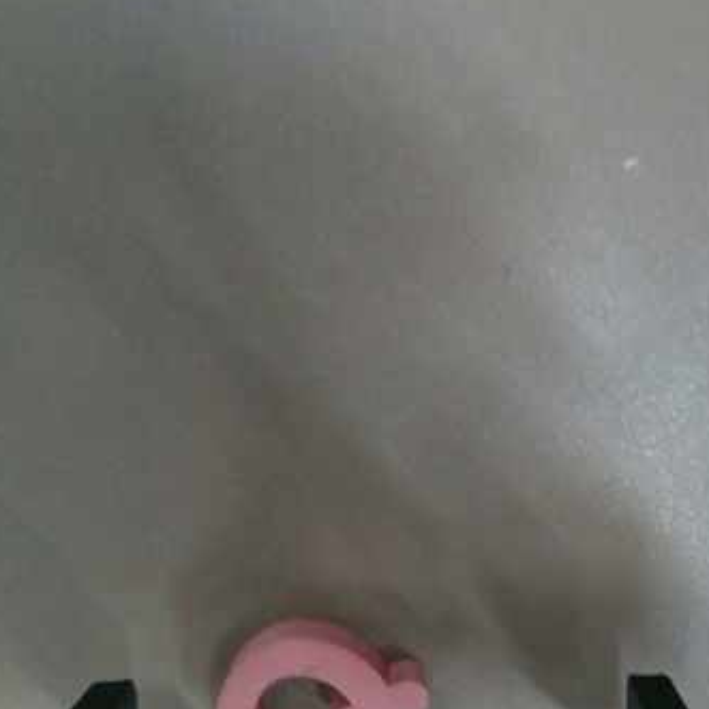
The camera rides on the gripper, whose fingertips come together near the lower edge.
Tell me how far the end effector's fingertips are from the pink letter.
1.8 cm.
